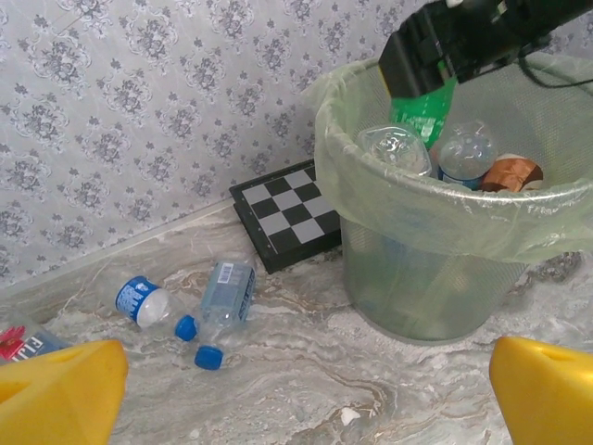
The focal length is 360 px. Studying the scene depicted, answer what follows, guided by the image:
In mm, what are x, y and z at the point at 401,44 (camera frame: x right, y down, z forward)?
(87, -155, 313)

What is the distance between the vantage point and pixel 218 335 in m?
0.467

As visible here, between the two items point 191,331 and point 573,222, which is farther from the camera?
point 191,331

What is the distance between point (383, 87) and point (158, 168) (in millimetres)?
385

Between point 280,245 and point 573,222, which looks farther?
point 280,245

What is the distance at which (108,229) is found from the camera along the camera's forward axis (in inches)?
24.80

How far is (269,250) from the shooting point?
0.546 m

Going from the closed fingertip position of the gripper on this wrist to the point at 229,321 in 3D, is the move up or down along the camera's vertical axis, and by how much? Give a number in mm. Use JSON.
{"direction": "down", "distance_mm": 89}

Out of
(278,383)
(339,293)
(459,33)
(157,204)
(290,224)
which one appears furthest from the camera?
(157,204)

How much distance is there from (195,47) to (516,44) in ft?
1.371

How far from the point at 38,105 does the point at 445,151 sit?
512mm

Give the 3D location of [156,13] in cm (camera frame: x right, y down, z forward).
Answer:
(-19.0, -27.5, 47.2)

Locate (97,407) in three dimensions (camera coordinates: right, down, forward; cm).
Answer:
(-4.7, 4.2, 8.2)

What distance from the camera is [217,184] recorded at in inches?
27.03

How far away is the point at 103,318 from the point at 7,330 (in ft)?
0.363

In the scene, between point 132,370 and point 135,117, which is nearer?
point 132,370

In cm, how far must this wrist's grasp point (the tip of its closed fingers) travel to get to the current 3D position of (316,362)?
39.9

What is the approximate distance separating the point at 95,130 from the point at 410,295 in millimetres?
483

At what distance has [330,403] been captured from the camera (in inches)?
16.88

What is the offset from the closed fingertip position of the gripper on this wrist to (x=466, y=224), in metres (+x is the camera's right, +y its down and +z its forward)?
(0.123, -0.034, 0.179)

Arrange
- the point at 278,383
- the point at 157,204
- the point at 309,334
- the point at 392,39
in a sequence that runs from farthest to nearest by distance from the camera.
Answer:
the point at 157,204 > the point at 309,334 > the point at 278,383 > the point at 392,39

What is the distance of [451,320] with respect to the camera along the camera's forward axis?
16.19 inches

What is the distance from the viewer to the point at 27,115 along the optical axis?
470mm

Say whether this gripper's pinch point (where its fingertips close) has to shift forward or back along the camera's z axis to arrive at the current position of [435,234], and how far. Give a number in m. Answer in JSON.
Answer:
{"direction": "forward", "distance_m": 0.202}

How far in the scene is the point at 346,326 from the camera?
1.627 feet

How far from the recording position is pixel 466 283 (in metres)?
0.349

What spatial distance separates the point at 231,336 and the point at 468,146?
14.62 inches
